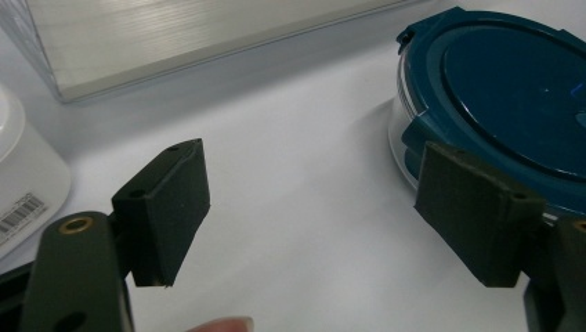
How far is the lid at (510, 89) from me, looking through this camera?
A) 98 millimeters
B) 157 millimeters
B
How far is the point at (119, 278) from me, looking through this camera?
A) 119 millimeters
B) 256 millimeters
C) 55 millimeters
D) 26 millimeters
C
How far is the point at (308, 39) from me, looking through this camera?
A) 133 millimeters
B) 271 millimeters
C) 552 millimeters
B
How far is the point at (14, 119) from me, looking through this camera?
A) 362 millimeters
B) 123 millimeters
C) 253 millimeters
D) 176 millimeters
B
